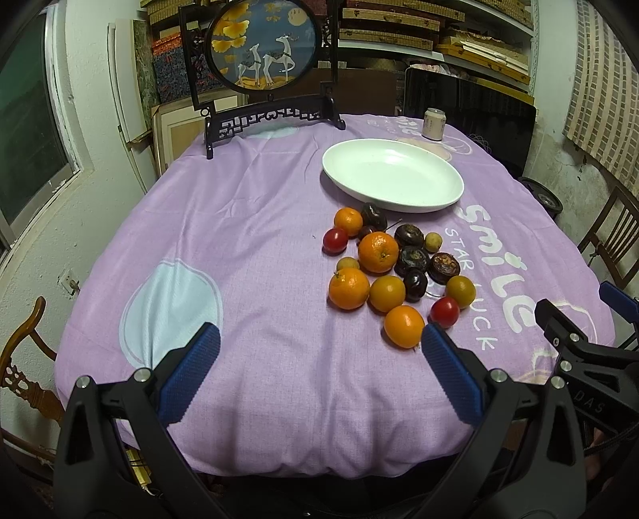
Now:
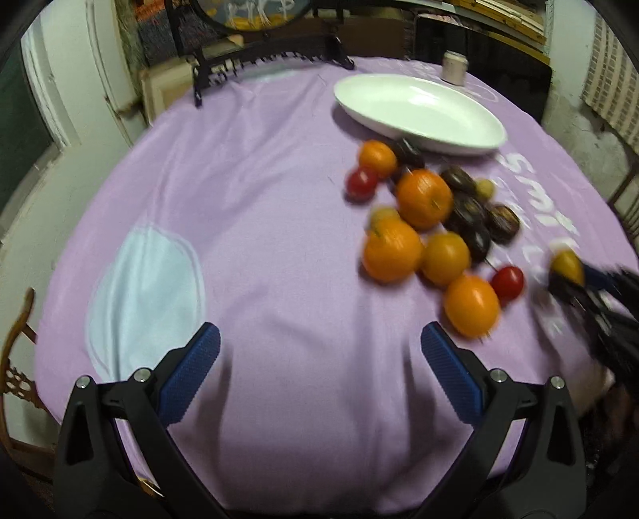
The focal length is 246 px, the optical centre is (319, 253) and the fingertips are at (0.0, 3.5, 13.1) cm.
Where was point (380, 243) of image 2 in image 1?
[339, 283]
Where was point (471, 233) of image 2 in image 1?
[411, 276]
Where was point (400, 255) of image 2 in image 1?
[351, 291]
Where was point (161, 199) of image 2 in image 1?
[185, 242]
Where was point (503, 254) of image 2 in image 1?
[442, 290]
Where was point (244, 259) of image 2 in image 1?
[250, 290]
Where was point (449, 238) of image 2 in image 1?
[390, 279]
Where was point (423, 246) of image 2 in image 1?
[369, 285]
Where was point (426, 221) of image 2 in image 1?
[378, 268]
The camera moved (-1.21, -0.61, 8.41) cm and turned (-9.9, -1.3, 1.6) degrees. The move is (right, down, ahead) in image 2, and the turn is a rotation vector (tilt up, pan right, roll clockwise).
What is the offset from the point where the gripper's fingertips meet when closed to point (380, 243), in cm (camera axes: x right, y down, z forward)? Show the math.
Match in image 1: (339, 283)
Lens distortion: small
Without the rotation = (339, 283) rotated by (9.9, 1.3, -1.6) degrees = (345, 240)
Parallax in x = 345 - 380 = -35 px
Pixels from centre = 345 - 319 = 26 px
Depth = (focal length * move right - pixels from centre * move ahead) / parallax = (246 * (-1.21) - 26 * 8.41) / (-35) = (-297.66 - 218.66) / (-35) = -516.32 / (-35) = 14.8 cm
Right of the camera = (x - centre x) * depth / focal length = (380 - 319) * 14.8 / 246 = 3.7 cm
Down from the camera = (y - centre y) * depth / focal length = (243 - 253) * 14.8 / 246 = -0.6 cm
Offset = (right, down, depth) - fingertips = (3.7, -0.6, 14.8) - (0.0, 3.5, 13.1) = (3.7, -4.1, 1.7) cm
Between the fingers? no
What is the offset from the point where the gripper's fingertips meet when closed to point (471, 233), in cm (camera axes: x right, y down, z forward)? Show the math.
Match in image 1: (411, 276)
Lens distortion: too large to triangulate
Depth by eye ~ 15.9 cm
Right of the camera ~ 11.4 cm
Down from the camera ~ -1.5 cm
Offset = (right, down, depth) - fingertips = (11.4, -1.5, 15.9) - (0.0, 3.5, 13.1) = (11.4, -5.0, 2.8) cm
Between the fingers? no
